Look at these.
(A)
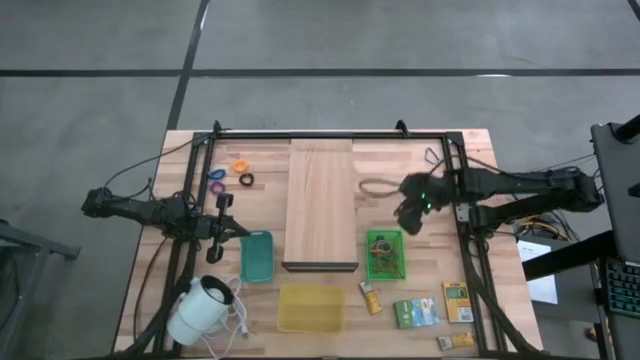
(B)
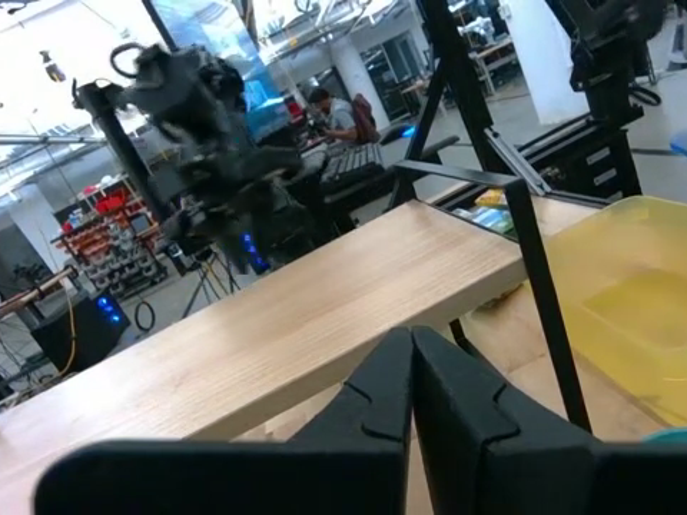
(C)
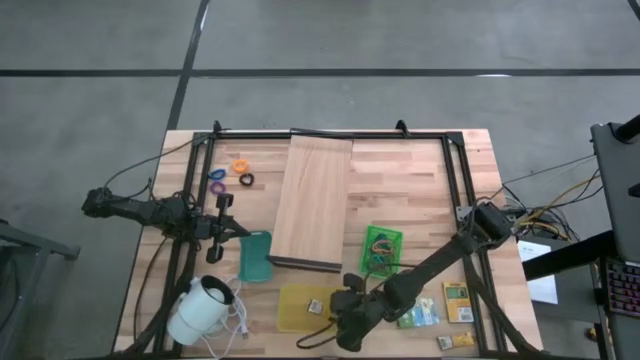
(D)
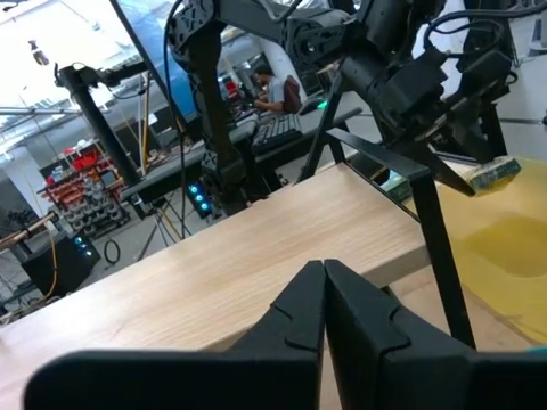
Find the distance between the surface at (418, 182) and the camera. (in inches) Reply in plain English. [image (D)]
The estimated depth of the surface at (418, 182) from the camera is 8.1 inches.

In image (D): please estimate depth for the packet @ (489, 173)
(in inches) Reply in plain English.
Measured from the camera, the packet @ (489, 173) is 14.6 inches away.

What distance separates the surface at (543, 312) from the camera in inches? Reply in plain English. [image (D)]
The surface at (543, 312) sits 9.9 inches from the camera.

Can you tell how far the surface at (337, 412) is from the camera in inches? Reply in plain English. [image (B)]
The camera is separated from the surface at (337, 412) by 2.6 inches.

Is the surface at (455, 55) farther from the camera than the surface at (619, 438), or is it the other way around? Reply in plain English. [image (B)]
Of the surface at (455, 55) and the surface at (619, 438), the one farther from the camera is the surface at (455, 55).

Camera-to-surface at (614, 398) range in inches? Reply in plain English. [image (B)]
The image puts the surface at (614, 398) at a depth of 11.7 inches.

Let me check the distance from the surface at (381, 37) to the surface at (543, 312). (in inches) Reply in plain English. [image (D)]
Between the surface at (381, 37) and the surface at (543, 312), the distance is 11.4 inches.

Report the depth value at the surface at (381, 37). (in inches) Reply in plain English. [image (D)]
The surface at (381, 37) lies at roughly 14.7 inches from the camera.

